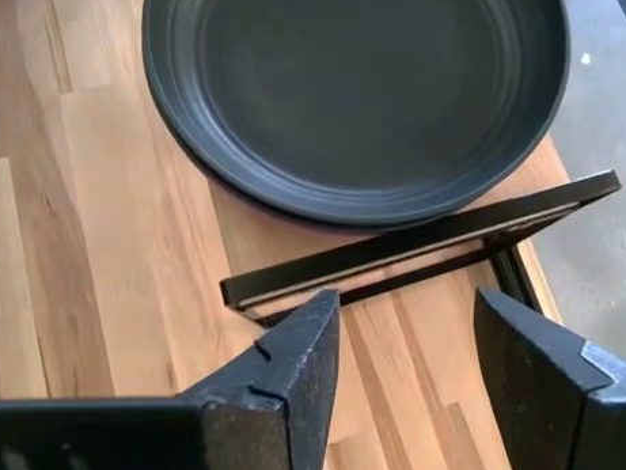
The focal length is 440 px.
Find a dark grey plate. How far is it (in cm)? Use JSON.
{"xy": [357, 99], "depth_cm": 21.4}
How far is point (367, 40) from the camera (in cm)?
22.3
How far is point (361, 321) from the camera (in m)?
0.365
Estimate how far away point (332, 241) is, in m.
0.204
